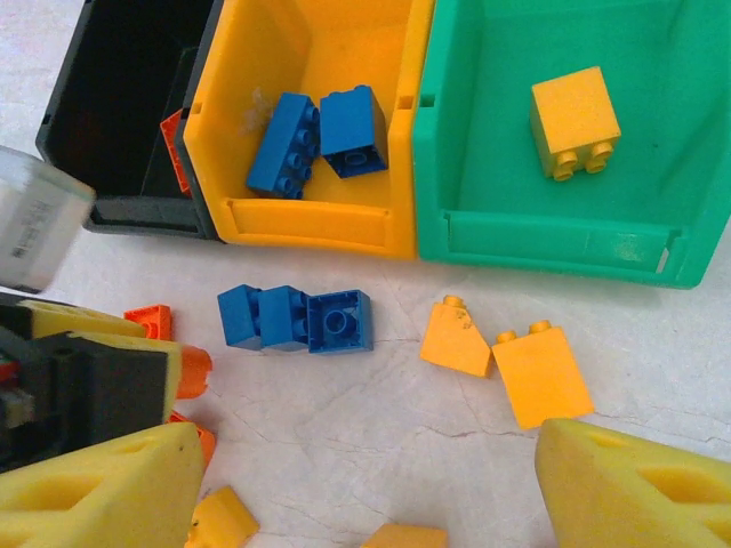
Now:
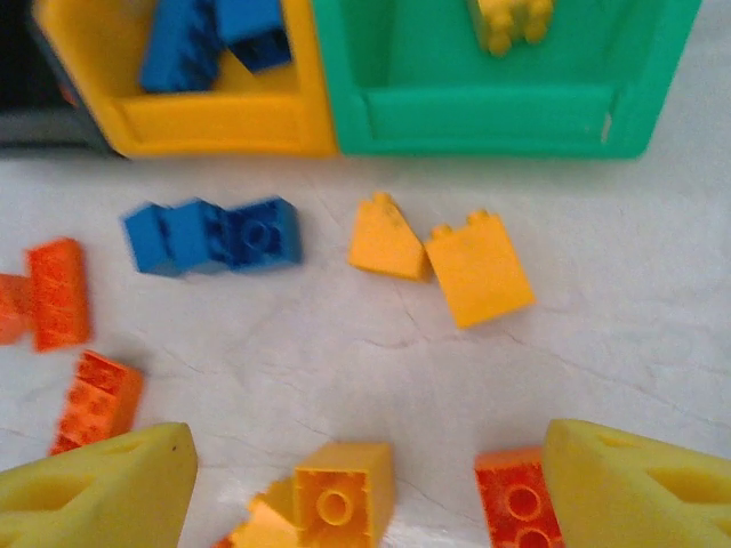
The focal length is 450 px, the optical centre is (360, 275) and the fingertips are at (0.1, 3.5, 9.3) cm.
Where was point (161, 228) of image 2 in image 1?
[251, 308]
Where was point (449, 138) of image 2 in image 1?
[519, 257]
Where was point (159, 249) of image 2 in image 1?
[248, 326]
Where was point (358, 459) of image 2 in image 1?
[418, 543]
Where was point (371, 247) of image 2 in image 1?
[442, 345]
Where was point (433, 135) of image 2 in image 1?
[505, 253]
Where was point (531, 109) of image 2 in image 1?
[595, 239]
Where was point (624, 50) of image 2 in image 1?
[678, 195]
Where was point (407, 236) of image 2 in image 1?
[475, 338]
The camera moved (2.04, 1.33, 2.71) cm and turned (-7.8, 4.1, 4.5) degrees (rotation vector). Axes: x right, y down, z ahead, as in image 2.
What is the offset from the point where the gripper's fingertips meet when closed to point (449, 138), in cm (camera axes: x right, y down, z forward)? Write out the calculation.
Same point in image 1: (519, 257)
Lens distortion: small
Without the rotation = (519, 257) rotated by (7.8, -4.1, -4.5) degrees = (482, 185)
Parallax in y = 185 - 138 = 47 px
Pixels from centre = 185 - 275 = -90 px
Depth = (focal length * move down - pixels from centre * move ahead) / parallax = (450 * 1.33 - (-90) * 2.71) / 47 = (598.5 - (-243.9)) / 47 = 842.4 / 47 = 17.9 cm
Right of the camera = (x - centre x) * depth / focal length = (449 - 360) * 17.9 / 450 = 3.5 cm
Down from the camera = (y - centre y) * depth / focal length = (138 - 275) * 17.9 / 450 = -5.4 cm
Offset = (right, down, depth) - fingertips = (3.5, -5.4, 17.9) - (0.1, 3.5, 9.3) = (3.4, -8.9, 8.6) cm
Between the fingers? no
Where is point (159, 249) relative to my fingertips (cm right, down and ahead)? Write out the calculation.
Same point in image 1: (248, 326)
Lens distortion: small
Without the rotation = (248, 326) rotated by (7.8, -4.1, -4.5) degrees = (216, 275)
Parallax in x = 216 - 159 = 57 px
Pixels from centre = 216 - 360 = -144 px
Depth = (focal length * move right - pixels from centre * move ahead) / parallax = (450 * 2.04 - (-144) * 2.71) / 57 = (918 - (-390.24)) / 57 = 1308.24 / 57 = 23.0 cm
Right of the camera = (x - centre x) * depth / focal length = (159 - 360) * 23.0 / 450 = -10.3 cm
Down from the camera = (y - centre y) * depth / focal length = (249 - 275) * 23.0 / 450 = -1.3 cm
Offset = (right, down, depth) - fingertips = (-10.3, -1.3, 23.0) - (0.1, 3.5, 9.3) = (-10.4, -4.8, 13.7) cm
Between the fingers? no
